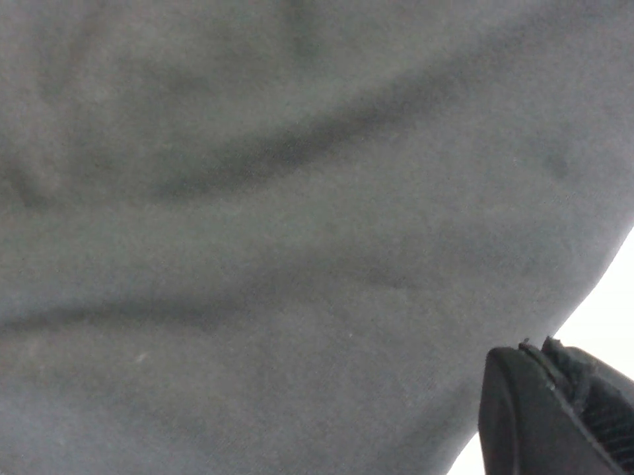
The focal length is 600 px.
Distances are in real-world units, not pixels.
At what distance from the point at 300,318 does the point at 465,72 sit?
95 millimetres

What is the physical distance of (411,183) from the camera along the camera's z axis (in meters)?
0.189

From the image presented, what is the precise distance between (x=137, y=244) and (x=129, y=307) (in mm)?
19

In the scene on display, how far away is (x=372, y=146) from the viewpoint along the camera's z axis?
0.628 ft

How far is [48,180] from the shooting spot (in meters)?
0.188

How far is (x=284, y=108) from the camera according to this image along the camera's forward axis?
190 mm

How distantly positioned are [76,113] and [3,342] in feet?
0.246

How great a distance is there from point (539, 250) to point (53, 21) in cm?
17.0

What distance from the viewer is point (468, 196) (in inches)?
7.38

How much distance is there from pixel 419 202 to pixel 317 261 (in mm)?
37

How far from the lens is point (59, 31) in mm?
194

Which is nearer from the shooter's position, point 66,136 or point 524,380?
point 524,380

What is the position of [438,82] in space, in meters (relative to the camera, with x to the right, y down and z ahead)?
(0.039, -0.050, 0.193)

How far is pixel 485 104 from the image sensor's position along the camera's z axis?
194 millimetres

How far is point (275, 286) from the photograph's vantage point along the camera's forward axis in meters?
0.184

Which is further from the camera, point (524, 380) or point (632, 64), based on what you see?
point (632, 64)

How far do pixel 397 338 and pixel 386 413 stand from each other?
23 millimetres

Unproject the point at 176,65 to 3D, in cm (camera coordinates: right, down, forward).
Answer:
(-4.5, -5.5, 19.1)

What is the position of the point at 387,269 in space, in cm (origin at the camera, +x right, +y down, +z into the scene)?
(2.2, 1.0, 18.4)

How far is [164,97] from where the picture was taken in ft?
0.627

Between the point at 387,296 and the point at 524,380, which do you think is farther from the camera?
the point at 387,296
